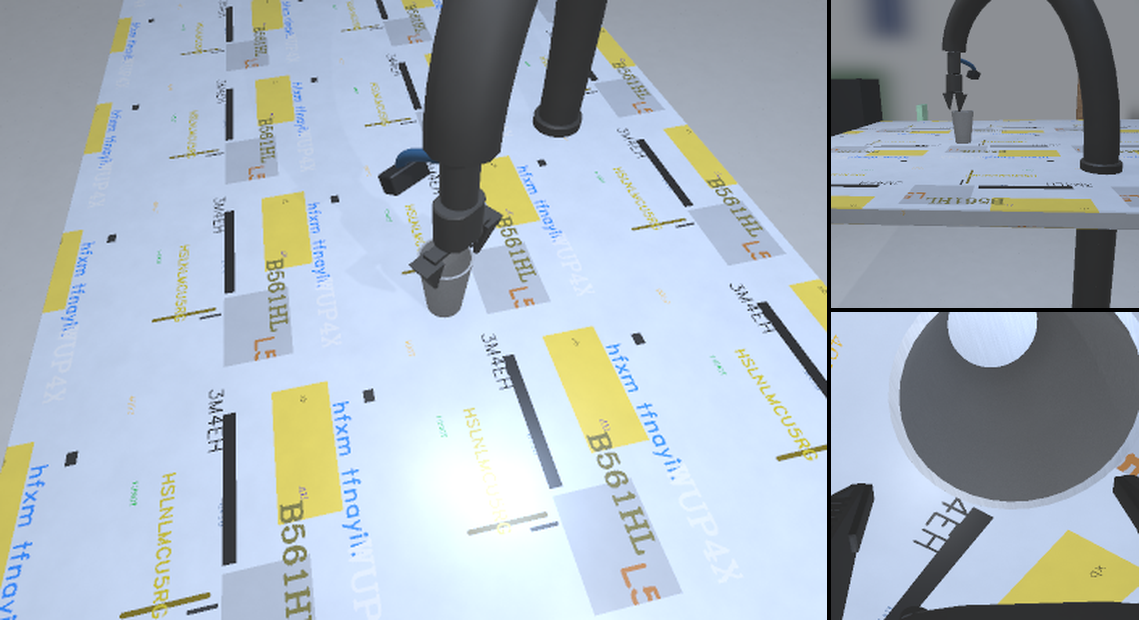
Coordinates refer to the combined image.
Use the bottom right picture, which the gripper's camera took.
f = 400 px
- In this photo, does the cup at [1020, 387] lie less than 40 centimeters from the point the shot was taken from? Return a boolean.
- True
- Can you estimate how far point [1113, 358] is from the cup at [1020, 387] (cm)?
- 6.5 centimeters
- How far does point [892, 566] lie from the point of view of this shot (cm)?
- 28.4 centimeters
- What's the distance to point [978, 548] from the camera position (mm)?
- 279 millimeters
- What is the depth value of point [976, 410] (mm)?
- 168 millimeters
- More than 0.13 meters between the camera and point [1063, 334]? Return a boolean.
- True
